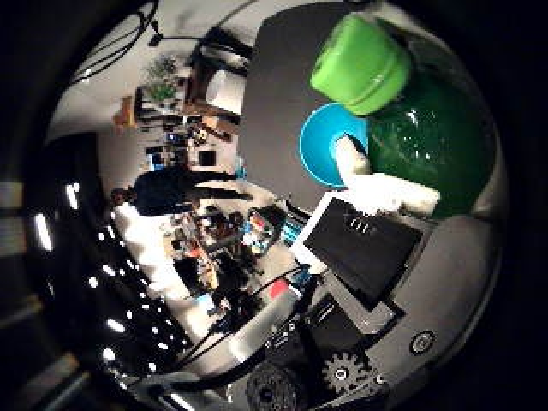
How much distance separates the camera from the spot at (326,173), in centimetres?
The depth is 29.0 centimetres.
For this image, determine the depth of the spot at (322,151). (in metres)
0.315 metres from the camera.
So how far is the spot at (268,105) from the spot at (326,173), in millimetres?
It's about 349 millimetres.
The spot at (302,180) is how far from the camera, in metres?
0.407 metres.
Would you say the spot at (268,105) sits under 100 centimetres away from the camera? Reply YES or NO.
YES.
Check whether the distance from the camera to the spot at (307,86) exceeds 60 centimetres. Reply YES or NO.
NO.
